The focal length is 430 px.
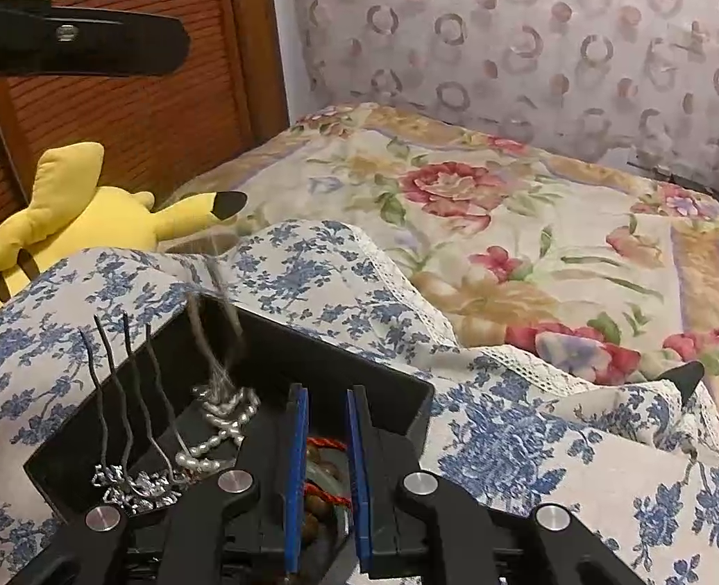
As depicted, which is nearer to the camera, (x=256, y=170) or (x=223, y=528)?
(x=223, y=528)

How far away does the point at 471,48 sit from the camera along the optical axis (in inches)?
63.84

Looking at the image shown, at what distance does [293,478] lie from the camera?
82 millimetres

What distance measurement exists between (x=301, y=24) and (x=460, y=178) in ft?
4.810

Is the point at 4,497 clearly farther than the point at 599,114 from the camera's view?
No

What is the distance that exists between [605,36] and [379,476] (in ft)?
6.337

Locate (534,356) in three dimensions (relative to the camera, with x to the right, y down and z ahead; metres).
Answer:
(0.244, 0.088, 0.559)

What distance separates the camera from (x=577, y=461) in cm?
18.2

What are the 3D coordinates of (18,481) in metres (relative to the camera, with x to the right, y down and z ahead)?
(-0.202, 0.114, 0.177)

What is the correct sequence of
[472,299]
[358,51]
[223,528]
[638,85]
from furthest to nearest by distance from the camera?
[358,51]
[638,85]
[472,299]
[223,528]

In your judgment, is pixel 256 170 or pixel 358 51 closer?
pixel 256 170

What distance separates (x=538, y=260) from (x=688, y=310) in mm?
324

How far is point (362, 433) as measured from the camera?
9.8 centimetres

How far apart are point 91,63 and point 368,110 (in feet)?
4.185

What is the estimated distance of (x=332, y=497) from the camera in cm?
15.4

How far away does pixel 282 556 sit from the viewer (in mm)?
65

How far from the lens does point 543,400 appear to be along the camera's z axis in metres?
0.503

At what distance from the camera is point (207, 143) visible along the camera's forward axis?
1.107m

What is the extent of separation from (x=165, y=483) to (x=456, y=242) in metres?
0.716

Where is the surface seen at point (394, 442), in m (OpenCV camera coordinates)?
(0.009, 0.036, 0.097)

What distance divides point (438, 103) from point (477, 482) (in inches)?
77.59

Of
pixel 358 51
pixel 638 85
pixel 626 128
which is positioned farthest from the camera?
pixel 358 51

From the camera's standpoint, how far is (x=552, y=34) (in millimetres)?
1422
